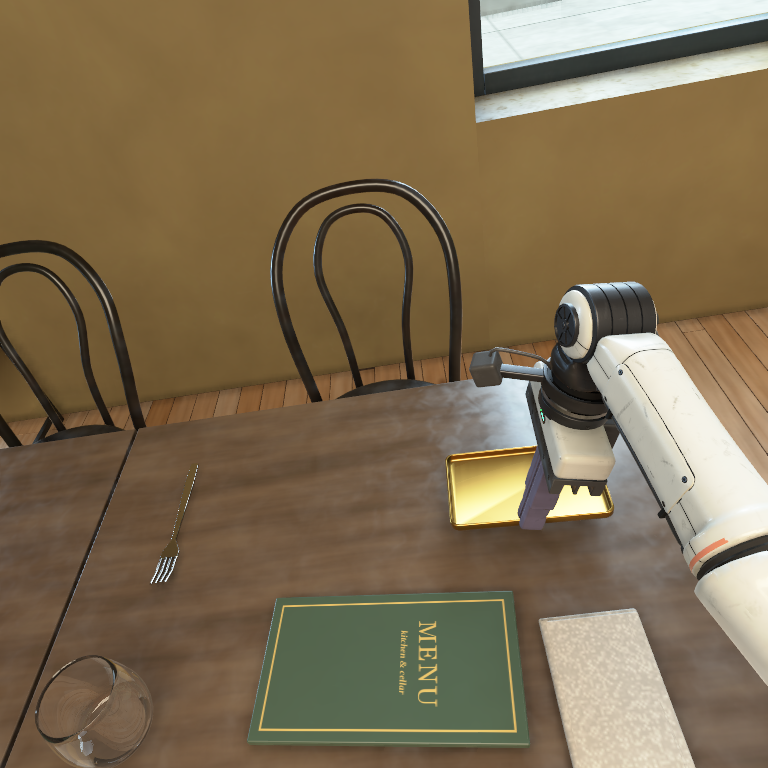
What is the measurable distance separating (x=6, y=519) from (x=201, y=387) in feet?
4.48

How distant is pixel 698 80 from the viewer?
1.55 metres

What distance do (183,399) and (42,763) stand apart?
1.70 meters

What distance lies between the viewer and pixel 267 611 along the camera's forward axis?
67.6 cm

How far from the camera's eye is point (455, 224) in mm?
1796

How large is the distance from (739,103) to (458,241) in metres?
0.83

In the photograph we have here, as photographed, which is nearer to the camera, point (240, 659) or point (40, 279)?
point (240, 659)

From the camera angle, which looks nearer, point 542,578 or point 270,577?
point 542,578

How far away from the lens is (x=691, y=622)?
1.927ft

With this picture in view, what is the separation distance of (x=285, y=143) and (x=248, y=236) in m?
0.31

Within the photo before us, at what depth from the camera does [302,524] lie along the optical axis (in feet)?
2.49

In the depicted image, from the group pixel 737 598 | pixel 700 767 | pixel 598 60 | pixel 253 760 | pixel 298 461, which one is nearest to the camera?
pixel 737 598

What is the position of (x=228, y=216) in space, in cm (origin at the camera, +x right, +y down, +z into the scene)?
(-46.8, -50.4, 175.6)

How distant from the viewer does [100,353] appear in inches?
81.95

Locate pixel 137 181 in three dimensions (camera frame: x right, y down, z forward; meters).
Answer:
(-0.708, -0.582, 1.677)

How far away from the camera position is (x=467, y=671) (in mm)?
581

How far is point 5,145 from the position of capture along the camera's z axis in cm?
160.0

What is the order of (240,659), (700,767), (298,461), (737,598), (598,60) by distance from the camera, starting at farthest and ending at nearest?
(598,60), (298,461), (240,659), (700,767), (737,598)

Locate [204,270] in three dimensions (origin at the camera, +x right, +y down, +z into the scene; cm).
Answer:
(-57.6, -36.5, 187.4)

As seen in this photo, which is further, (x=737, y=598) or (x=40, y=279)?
(x=40, y=279)

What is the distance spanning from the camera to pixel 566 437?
0.50 metres

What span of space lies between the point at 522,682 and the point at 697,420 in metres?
0.34

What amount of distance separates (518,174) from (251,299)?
0.93 m
